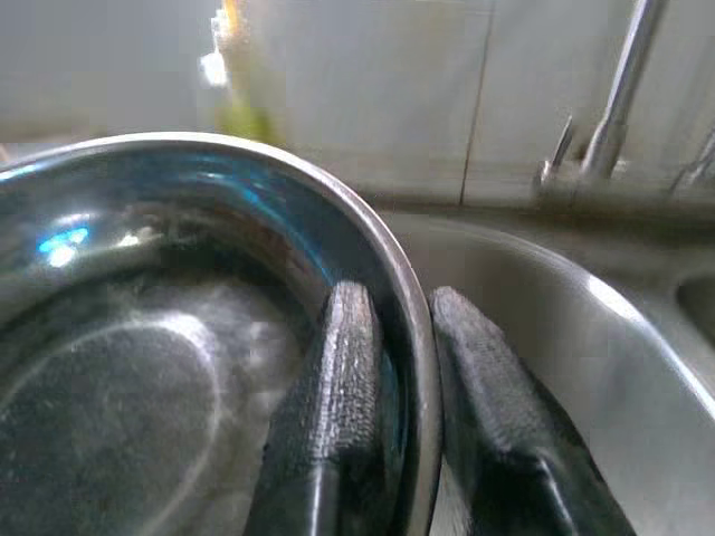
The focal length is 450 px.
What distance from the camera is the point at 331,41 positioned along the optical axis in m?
0.409

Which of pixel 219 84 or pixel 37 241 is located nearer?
pixel 37 241

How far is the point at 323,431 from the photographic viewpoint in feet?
0.198

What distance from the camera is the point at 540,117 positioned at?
0.414 metres

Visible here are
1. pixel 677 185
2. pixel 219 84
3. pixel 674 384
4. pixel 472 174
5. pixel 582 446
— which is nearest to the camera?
pixel 582 446

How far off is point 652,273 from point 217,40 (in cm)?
40.0

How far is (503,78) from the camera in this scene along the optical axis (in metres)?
0.404

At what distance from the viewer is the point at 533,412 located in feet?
0.205

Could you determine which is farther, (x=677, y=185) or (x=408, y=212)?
(x=408, y=212)

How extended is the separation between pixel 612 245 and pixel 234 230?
36.2cm

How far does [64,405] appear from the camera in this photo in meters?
0.136

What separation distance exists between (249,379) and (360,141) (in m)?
0.354

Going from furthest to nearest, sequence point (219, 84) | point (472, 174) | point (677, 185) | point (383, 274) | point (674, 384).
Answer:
1. point (472, 174)
2. point (219, 84)
3. point (677, 185)
4. point (674, 384)
5. point (383, 274)

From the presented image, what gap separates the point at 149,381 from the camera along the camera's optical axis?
0.457 ft

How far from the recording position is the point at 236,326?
0.149 metres

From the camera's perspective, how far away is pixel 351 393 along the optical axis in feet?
0.213

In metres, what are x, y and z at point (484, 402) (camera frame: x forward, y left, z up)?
(0.064, -0.019, -0.019)

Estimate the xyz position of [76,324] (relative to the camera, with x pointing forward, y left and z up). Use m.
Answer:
(0.155, 0.094, -0.020)

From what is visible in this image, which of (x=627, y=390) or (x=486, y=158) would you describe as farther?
(x=486, y=158)

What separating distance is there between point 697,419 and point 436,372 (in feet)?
0.822

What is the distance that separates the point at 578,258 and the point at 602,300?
0.055 m

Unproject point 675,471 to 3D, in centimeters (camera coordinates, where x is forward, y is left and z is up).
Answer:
(25.5, -18.2, -11.6)

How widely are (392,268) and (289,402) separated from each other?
1.54 inches
